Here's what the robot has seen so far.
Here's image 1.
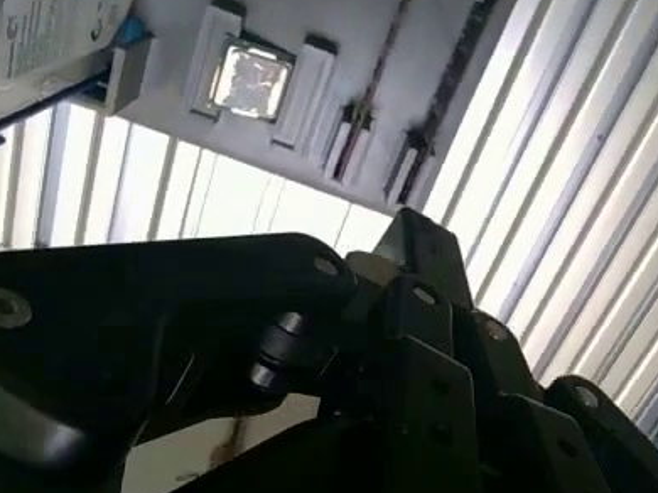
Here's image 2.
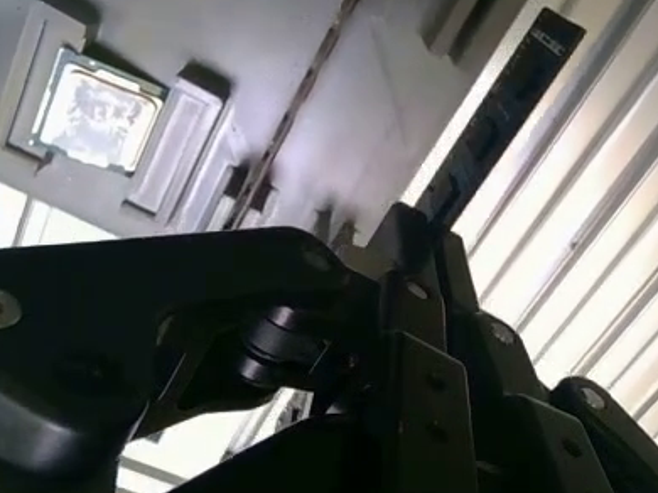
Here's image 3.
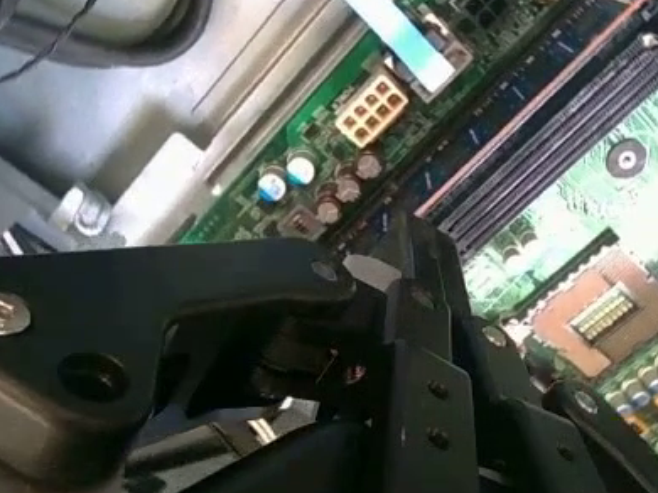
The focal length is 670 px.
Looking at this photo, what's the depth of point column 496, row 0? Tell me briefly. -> About 16.3 cm.
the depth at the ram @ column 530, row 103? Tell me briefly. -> 14.9 cm, roughly.
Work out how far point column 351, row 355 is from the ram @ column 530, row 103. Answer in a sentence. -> My estimate is 7.6 cm.
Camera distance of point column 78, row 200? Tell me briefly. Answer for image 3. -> Looks like 19.6 cm.
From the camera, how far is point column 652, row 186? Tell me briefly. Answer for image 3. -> About 19.4 cm from the camera.
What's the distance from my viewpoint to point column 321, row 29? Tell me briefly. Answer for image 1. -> Somewhere near 33.2 cm.
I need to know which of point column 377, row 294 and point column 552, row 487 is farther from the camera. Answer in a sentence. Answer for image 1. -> I'd go with point column 377, row 294.
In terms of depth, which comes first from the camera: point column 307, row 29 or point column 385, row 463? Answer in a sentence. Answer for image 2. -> Point column 385, row 463 is the nearer one.
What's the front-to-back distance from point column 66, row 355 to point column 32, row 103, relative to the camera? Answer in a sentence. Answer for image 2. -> That's about 16.1 cm.
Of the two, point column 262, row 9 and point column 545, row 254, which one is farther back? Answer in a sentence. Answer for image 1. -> That's point column 545, row 254.
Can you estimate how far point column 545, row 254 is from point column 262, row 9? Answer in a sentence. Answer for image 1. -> I'd say 20.6 cm.
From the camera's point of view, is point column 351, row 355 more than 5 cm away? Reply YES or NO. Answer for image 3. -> YES.
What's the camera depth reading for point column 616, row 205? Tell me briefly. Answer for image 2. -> 25.6 cm or so.
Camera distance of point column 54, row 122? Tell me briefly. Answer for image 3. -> Roughly 20.8 cm.
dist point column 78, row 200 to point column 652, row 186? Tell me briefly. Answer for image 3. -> About 16.8 cm.
